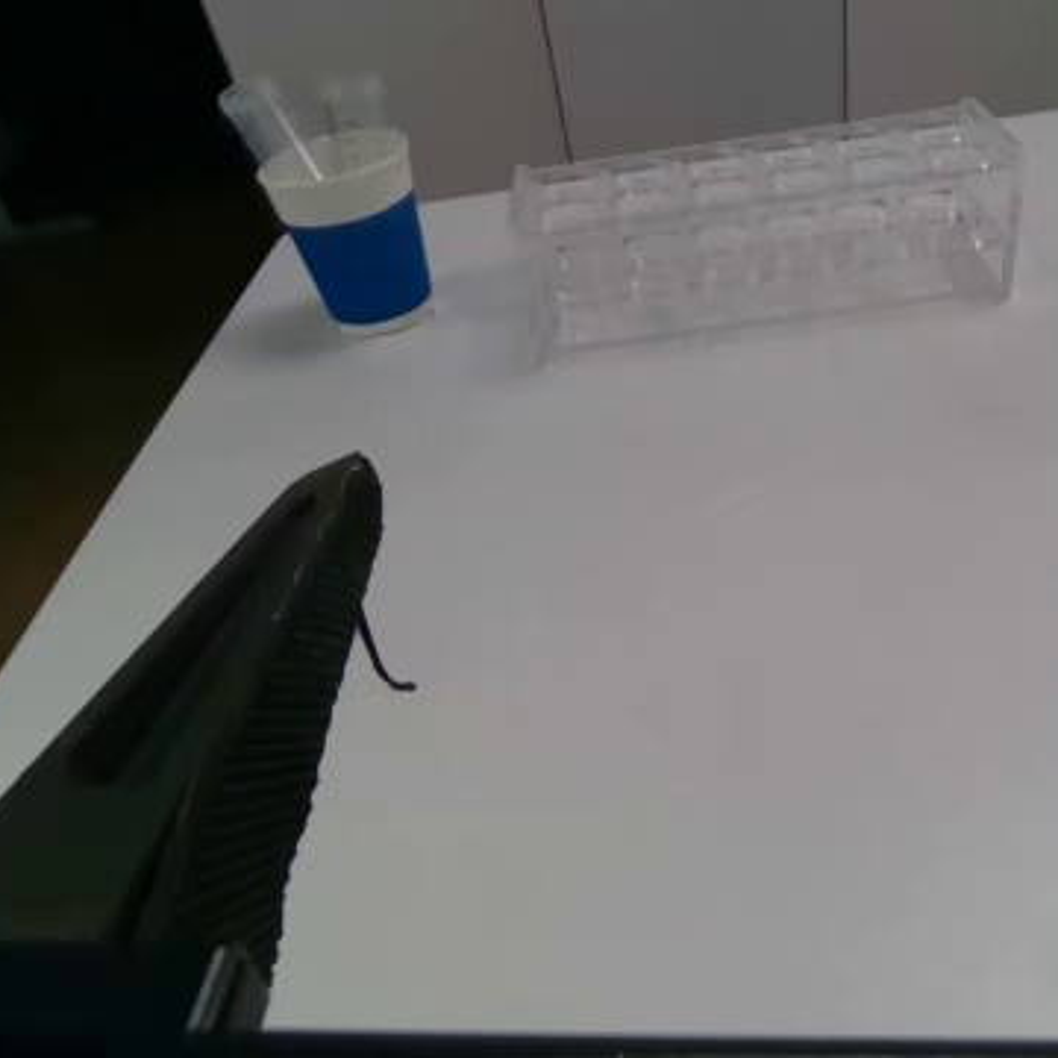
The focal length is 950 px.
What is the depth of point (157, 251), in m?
2.806
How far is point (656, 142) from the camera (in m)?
1.345
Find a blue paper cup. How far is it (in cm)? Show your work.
Position in the image: (354, 221)
Edge pixels: (331, 145), (362, 333)
Size in the image = sqrt((362 - 331)^2 + (333 - 145)^2) = 191 px
Real size: about 9.8 cm
Depth = focal length * real size / size in the image = 950 * 9.8 / 191 = 48.7 cm
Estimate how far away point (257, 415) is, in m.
0.479
